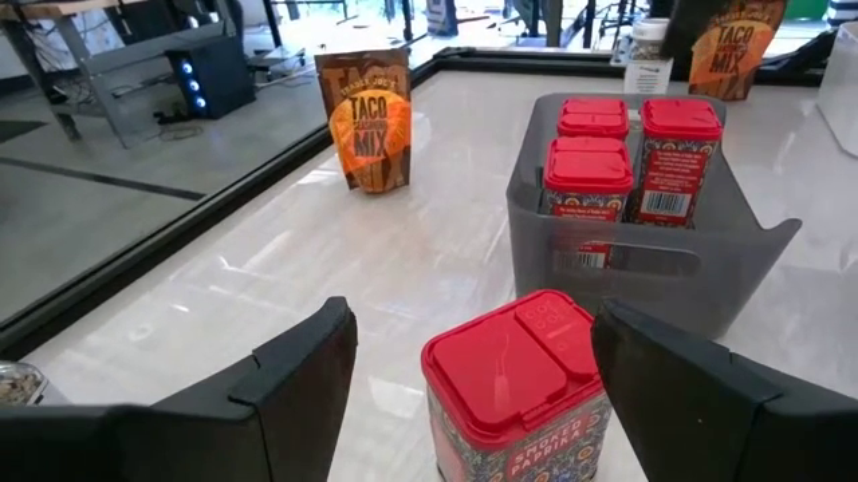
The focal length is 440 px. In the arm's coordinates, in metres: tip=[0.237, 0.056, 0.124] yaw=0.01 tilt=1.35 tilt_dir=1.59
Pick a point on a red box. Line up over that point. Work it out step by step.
Red box: pixel (520, 382)
Where the gripper would land: (476, 412)
Gap right in the image ≈ 0.015 m
Gap up in the image ≈ 0.009 m
Image right, in the arm's axes = (cos(yaw), sin(yaw)) = (cos(0.01), sin(0.01)) = (1.000, 0.010)
Image up, in the arm's axes = (-sin(yaw), cos(yaw)) = (-0.010, 1.000)
Move = gap right × image right + gap up × image up = 0.015 × (1.000, 0.010) + 0.009 × (-0.010, 1.000) = (0.015, 0.009) m
Target = tip + move = (0.237, 0.056) + (0.015, 0.009) = (0.252, 0.065) m
Length of the move = √(0.015² + 0.009²) = 0.017 m
Lined up already (within 0.02 m)? 0.017 < 0.02, so yes
